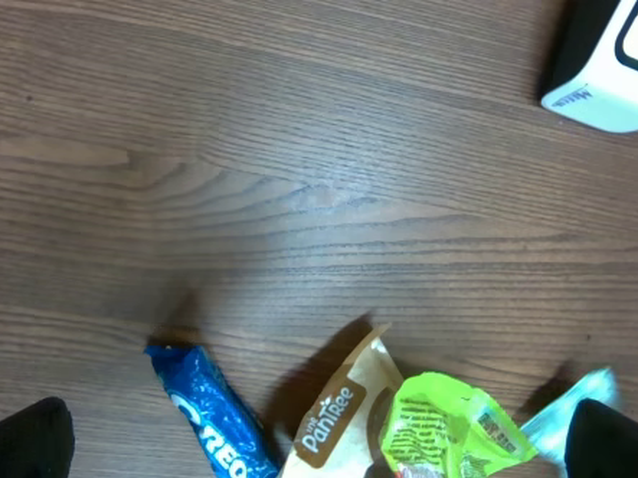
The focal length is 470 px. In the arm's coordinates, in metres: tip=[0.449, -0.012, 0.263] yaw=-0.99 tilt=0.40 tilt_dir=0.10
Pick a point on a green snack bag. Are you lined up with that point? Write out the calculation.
Green snack bag: pixel (452, 439)
Where the gripper would land: (243, 268)
Error right in the picture ~ 0.132 m
Error up in the picture ~ -0.105 m
Picture right, in the arm's axes = (cos(yaw), sin(yaw)) = (cos(-0.99), sin(-0.99)) = (0.549, -0.836)
Picture up, in the arm's axes = (-sin(yaw), cos(yaw)) = (0.836, 0.549)
Move = error right * picture right + error up * picture up = 0.132 * (0.549, -0.836) + (-0.105) * (0.836, 0.549) = (-0.015, -0.168) m
New position = tip + move = (0.449, -0.012) + (-0.015, -0.168) = (0.434, -0.180) m
Distance to move = sqrt((-0.015)**2 + (-0.168)**2) = 0.169 m
Lined up (within 0.02 m)? 0.169 >= 0.02, so no
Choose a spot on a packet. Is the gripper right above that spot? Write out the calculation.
Packet: pixel (222, 422)
Where the gripper would land: (243, 268)
Error right in the picture ~ -0.017 m
Error up in the picture ~ -0.104 m
Picture right, in the arm's axes = (cos(yaw), sin(yaw)) = (cos(-0.99), sin(-0.99)) = (0.549, -0.836)
Picture up, in the arm's axes = (-sin(yaw), cos(yaw)) = (0.836, 0.549)
Move = error right * picture right + error up * picture up = -0.017 * (0.549, -0.836) + (-0.104) * (0.836, 0.549) = (-0.096, -0.043) m
New position = tip + move = (0.449, -0.012) + (-0.096, -0.043) = (0.353, -0.055) m
Distance to move = sqrt((-0.096)**2 + (-0.043)**2) = 0.105 m
Lined up (within 0.02 m)? 0.105 >= 0.02, so no
